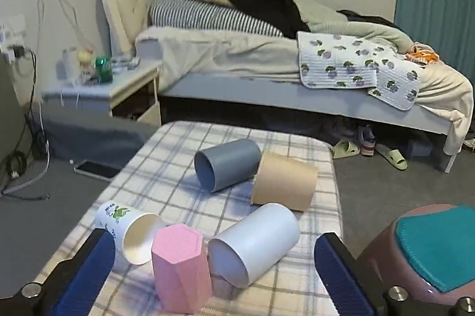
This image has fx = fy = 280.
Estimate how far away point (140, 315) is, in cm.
27.9
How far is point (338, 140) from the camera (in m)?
1.552
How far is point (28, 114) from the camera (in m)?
0.847
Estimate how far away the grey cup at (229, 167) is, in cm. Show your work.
Actual size ≈ 7.1 cm
Opposite edges: (222, 143), (235, 184)
Size in pixels = sqrt((235 - 222)^2 + (184 - 143)^2) = 43 px
Depth = focal length * actual size / size in pixels = 280 * 7.1 / 43 = 46.2 cm
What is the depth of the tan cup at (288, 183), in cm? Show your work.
Actual size ≈ 9.0 cm
Opposite edges: (255, 176), (315, 190)
Size in pixels = sqrt((315 - 255)^2 + (190 - 176)^2) = 62 px
Depth = focal length * actual size / size in pixels = 280 * 9.0 / 62 = 40.6 cm
